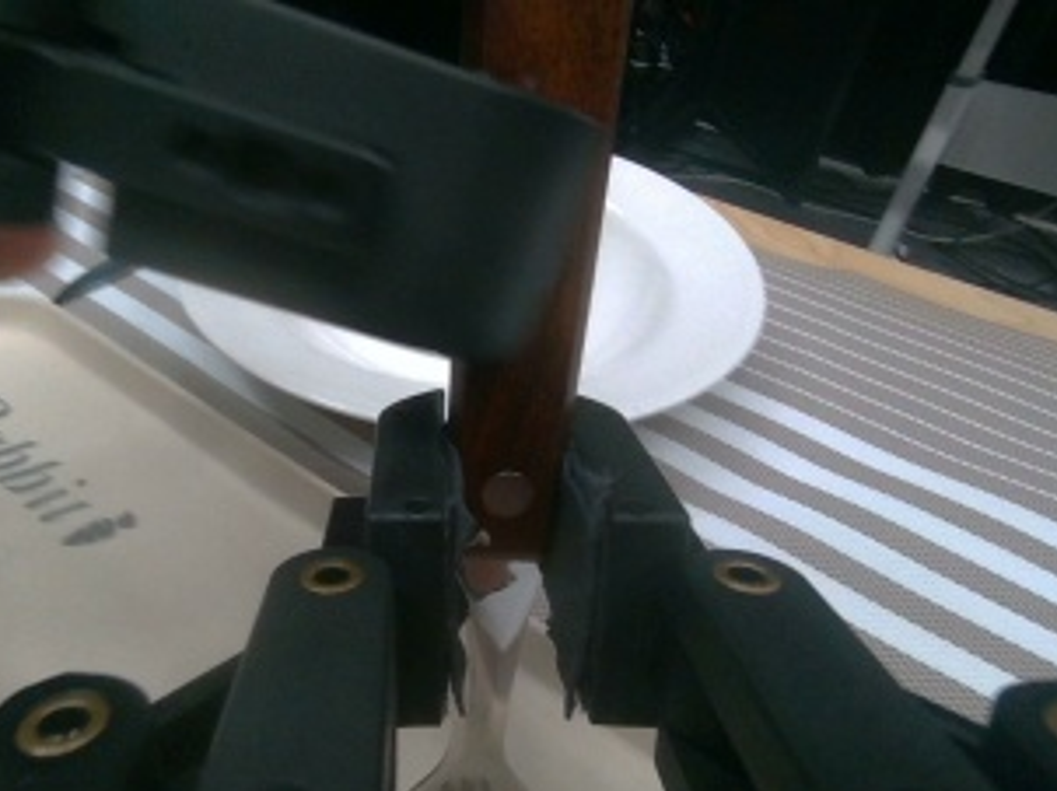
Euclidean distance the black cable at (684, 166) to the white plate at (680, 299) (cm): 179.0
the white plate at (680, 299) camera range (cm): 27.7
